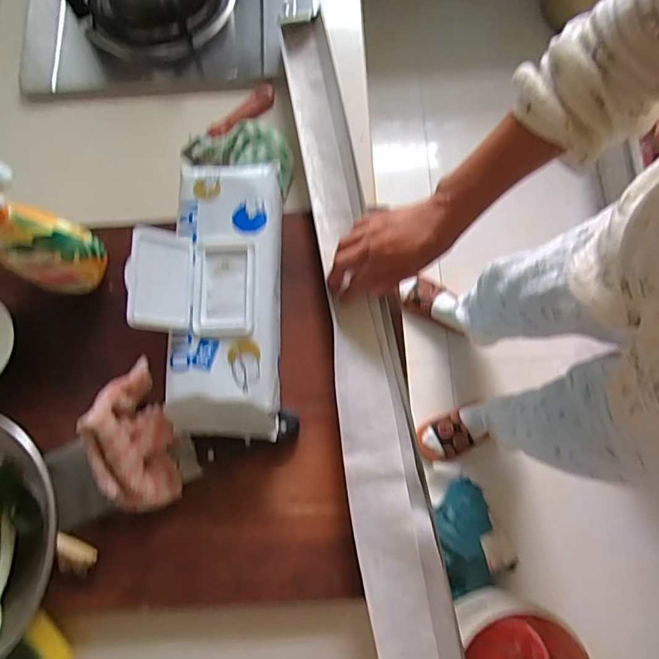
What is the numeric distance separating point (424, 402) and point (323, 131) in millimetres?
888

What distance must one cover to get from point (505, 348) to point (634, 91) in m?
0.99

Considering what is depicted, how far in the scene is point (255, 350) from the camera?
476 millimetres

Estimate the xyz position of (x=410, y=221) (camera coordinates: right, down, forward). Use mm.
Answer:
(83, -111, 488)

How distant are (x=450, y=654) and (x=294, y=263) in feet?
1.39

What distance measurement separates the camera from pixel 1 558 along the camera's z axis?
0.46 meters

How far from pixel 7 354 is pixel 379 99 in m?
1.48

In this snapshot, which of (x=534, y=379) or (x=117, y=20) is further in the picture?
(x=534, y=379)

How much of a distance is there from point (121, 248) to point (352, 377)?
329 millimetres

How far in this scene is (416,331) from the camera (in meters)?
1.32

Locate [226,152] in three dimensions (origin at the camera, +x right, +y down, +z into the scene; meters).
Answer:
(-0.135, -0.234, 0.626)

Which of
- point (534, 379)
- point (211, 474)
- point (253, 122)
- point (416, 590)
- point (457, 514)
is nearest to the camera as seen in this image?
point (416, 590)

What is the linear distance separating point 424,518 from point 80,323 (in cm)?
44.9

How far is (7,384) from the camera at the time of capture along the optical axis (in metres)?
0.53

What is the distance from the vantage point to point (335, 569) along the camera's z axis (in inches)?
19.08

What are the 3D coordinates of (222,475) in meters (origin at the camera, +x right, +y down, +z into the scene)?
(-0.114, 0.155, 0.505)

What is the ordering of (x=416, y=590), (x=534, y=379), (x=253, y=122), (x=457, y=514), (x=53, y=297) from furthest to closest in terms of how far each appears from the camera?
(x=534, y=379), (x=457, y=514), (x=253, y=122), (x=53, y=297), (x=416, y=590)

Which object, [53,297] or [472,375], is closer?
[53,297]

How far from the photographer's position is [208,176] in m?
0.52

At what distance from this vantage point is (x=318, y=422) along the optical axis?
520 millimetres

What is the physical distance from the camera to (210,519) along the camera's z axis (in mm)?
498

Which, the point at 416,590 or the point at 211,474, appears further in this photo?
the point at 211,474

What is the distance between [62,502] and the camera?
0.51 metres
